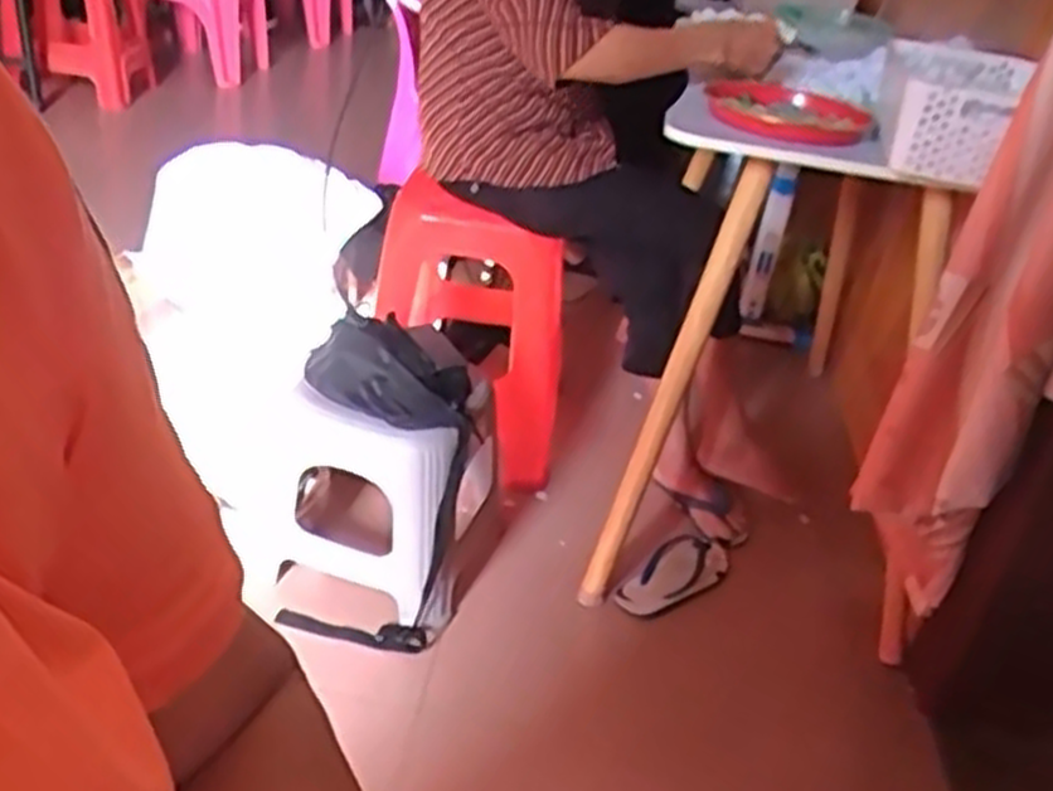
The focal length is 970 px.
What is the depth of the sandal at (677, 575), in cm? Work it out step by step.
Edges: (614, 601), (723, 547)
Physical size ~ 19.8 cm
Size in the image = sqrt((723 - 614)**2 + (601 - 547)**2) = 122 px
Distance from the camera = focal length * physical size / size in the image = 970 * 19.8 / 122 = 157.4 cm
